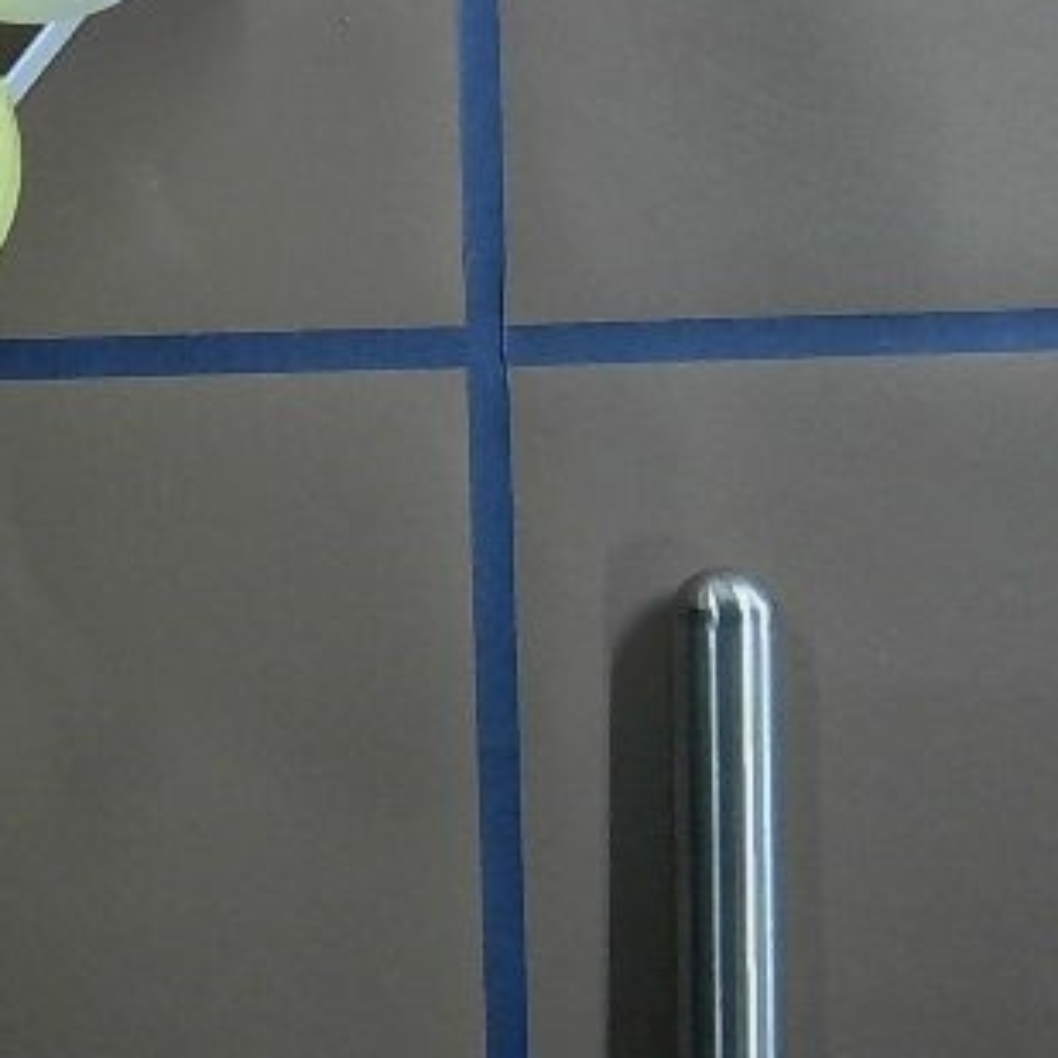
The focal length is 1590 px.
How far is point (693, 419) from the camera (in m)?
0.371
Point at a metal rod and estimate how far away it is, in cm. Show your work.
Pixel: (727, 669)
Edges: (683, 910), (778, 910)
Apparent size = 778 − 683 = 95 px
True size ≈ 2.1 cm
Depth = focal length × true size ÷ apparent size = 1590 × 2.1 ÷ 95 = 35.1 cm
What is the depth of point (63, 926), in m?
0.374
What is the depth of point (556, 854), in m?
0.370
